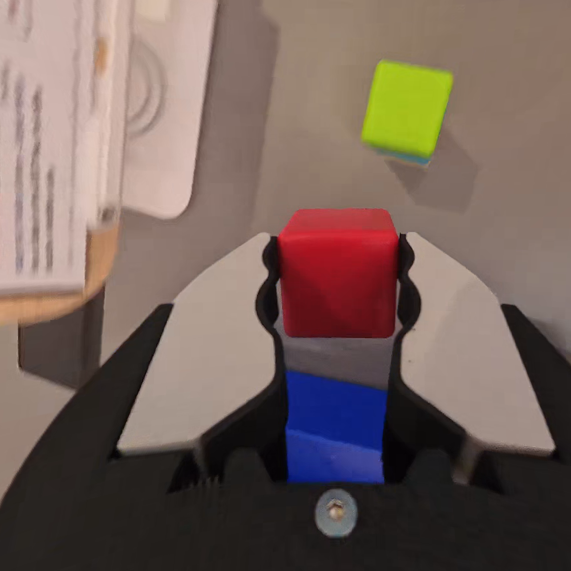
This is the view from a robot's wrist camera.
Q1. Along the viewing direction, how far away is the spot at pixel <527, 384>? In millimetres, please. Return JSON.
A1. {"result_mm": 65}

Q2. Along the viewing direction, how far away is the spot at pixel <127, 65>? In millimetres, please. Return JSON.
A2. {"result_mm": 228}

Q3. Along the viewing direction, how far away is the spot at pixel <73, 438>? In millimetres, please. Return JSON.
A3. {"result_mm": 71}

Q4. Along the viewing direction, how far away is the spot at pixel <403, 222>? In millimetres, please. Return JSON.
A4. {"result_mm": 312}

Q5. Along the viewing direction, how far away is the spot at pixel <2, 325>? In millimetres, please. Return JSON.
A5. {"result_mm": 521}

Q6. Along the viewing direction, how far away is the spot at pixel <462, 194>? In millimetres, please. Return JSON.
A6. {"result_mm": 288}

